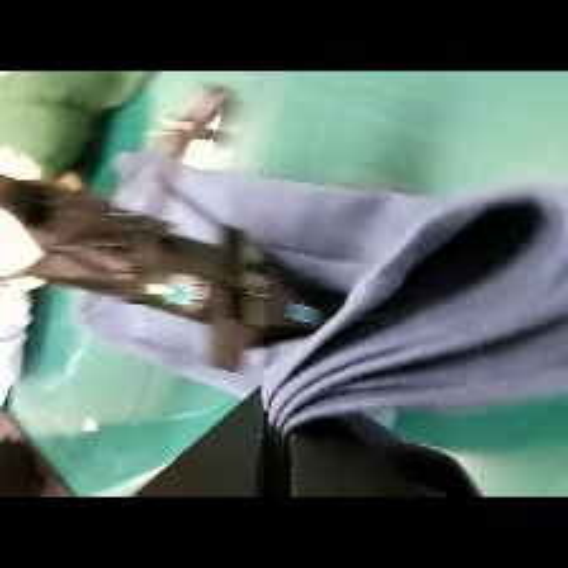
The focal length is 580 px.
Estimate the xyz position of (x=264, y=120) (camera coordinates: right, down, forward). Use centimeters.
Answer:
(1.6, -17.0, 50.6)

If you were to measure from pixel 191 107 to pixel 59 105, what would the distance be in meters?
0.175

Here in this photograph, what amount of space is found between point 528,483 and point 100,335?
445 millimetres

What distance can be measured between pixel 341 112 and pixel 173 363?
274 mm

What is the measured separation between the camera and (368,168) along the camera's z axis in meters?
0.436

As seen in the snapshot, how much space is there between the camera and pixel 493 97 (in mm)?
377

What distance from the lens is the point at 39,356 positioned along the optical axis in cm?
73.3

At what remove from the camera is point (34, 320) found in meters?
0.744

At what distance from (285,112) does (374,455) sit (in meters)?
0.418

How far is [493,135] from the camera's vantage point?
0.377m

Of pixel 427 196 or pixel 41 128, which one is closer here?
pixel 427 196

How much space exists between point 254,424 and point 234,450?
0.016 m

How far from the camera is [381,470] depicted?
11.5 cm

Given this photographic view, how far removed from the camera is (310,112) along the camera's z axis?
0.472 metres

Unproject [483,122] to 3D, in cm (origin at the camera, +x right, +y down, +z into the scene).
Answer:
(15.5, -12.6, 38.1)

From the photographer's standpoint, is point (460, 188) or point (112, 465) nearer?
point (460, 188)

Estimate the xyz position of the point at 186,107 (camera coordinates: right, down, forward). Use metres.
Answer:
(-0.059, -0.204, 0.571)

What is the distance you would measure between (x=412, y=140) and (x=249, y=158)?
0.503ft

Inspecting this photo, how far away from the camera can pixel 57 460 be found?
0.700 metres

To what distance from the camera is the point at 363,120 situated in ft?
1.442
